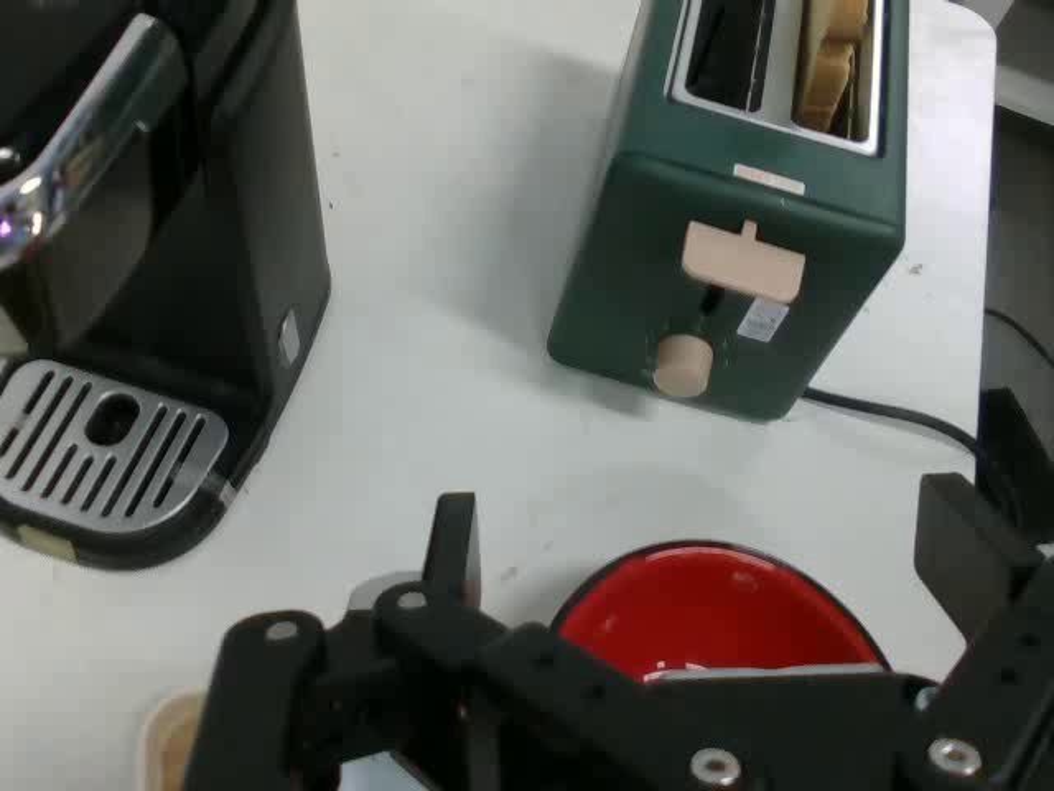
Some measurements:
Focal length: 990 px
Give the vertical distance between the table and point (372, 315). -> Point (372, 315) is 0.0cm above the table.
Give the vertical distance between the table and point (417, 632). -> Measured up from the table, point (417, 632) is at 31.6cm.
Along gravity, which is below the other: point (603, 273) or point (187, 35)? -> The one that's lower is point (603, 273).
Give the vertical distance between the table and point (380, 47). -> Measured up from the table, point (380, 47) is at 0.0cm.
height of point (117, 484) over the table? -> Measured up from the table, point (117, 484) is at 1.7cm.
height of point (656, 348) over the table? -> Relative to the table, the height of point (656, 348) is 4.6cm.
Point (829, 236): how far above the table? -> Point (829, 236) is 15.0cm above the table.
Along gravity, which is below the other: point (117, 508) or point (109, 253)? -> Of point (117, 508) and point (109, 253), point (117, 508) is lower.
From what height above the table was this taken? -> The lens's height over the table is 44.1cm.
